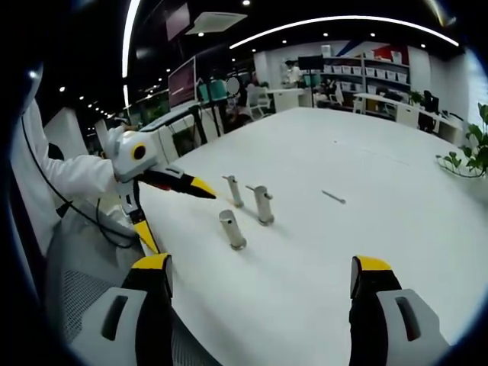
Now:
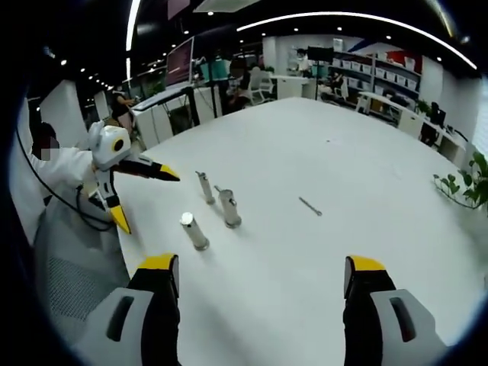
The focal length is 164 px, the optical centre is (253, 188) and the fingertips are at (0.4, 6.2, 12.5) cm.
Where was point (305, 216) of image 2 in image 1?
[331, 207]
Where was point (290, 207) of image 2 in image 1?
[315, 200]
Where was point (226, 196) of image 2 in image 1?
[260, 192]
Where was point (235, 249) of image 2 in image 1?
[273, 244]
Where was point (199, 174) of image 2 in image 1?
[228, 178]
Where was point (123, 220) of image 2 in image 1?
[150, 238]
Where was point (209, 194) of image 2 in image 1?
[237, 198]
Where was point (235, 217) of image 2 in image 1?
[269, 215]
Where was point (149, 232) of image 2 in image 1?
[178, 252]
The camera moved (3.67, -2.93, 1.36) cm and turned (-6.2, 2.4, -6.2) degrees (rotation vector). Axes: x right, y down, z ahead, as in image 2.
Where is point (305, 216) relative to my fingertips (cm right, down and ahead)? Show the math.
Match in image 1: (331, 207)
Lens distortion: small
Corrected for the turn = (331, 207) rotated by (6.2, -2.4, 6.2) degrees = (321, 197)
Disparity in y = 197 − 216 = -19 px
Pixels from centre = 197 − 188 = 9 px
Depth = (focal length × move down − pixels from centre × move ahead) / disparity = (164 × (-2.93) − 9 × 1.36) / (-19) = (-480.52 − 12.24) / (-19) = -492.76 / (-19) = 25.9 cm
Right of the camera ≈ 8.7 cm
Down from the camera ≈ 4.7 cm
From the fingertips = (right, down, depth) − fingertips = (8.7, 4.7, 25.9) − (0.4, 6.2, 12.5) = (8.3, -1.5, 13.4) cm
Is that point where the fingertips would close? no
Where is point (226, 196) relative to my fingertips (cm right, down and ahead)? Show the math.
Match in image 1: (260, 192)
Lens distortion: small
Corrected for the turn = (260, 192) rotated by (6.2, -2.4, 6.2) degrees = (254, 175)
Disparity in x = 254 − 226 = 28 px
Pixels from centre = 254 − 253 = 1 px
Depth = (focal length × move right − pixels from centre × move ahead) / disparity = (164 × 3.67 − 1 × 1.36) / 28 = (601.88 − 1.36) / 28 = 600.52 / 28 = 21.4 cm
Right of the camera = (x − centre x) × depth / focal length = (226 − 253) × 21.4 / 164 = -3.5 cm
Down from the camera = (y − centre y) × depth / focal length = (196 − 188) × 21.4 / 164 = 1.0 cm
From the fingertips = (right, down, depth) − fingertips = (-3.5, 1.0, 21.4) − (0.4, 6.2, 12.5) = (-3.9, -5.2, 8.9) cm
Is that point where the fingertips would close? no
